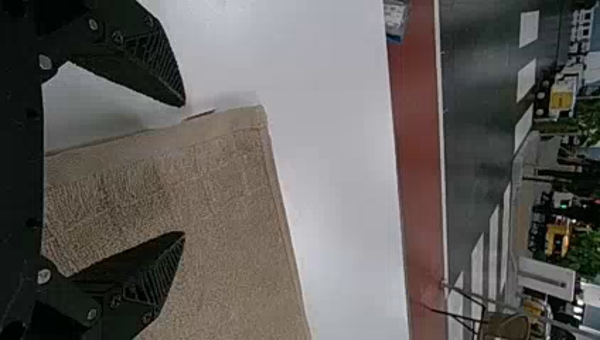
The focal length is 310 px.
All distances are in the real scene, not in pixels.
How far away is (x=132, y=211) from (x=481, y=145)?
465.4 cm

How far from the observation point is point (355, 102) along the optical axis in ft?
1.157

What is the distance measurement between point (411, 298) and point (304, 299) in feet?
9.168

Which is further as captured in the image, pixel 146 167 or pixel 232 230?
pixel 232 230

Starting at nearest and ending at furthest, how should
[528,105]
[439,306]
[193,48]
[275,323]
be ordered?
[193,48] < [275,323] < [439,306] < [528,105]

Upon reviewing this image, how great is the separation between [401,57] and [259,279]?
2219 millimetres

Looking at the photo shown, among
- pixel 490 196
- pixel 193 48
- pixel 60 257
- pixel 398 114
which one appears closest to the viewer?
pixel 60 257

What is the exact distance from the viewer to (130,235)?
188 mm

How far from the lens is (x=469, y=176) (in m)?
3.761

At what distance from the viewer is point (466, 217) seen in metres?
3.826

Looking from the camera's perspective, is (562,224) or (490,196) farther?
(562,224)

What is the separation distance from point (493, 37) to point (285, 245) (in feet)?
15.905

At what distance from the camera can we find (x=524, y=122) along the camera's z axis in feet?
21.203

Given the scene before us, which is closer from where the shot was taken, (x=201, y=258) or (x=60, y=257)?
(x=60, y=257)

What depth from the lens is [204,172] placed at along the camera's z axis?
222 mm

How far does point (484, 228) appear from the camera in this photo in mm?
4675

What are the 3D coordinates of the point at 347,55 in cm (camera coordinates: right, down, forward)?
(5.1, -12.3, 33.2)

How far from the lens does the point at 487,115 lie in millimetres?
4140

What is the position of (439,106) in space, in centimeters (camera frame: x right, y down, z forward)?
(127.4, -56.6, 279.4)

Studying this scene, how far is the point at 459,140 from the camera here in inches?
131.58

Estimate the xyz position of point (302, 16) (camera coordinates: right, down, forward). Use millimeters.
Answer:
(2, -139, 278)

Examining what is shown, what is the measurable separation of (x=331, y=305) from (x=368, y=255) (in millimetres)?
86

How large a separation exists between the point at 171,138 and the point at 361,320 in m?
0.359
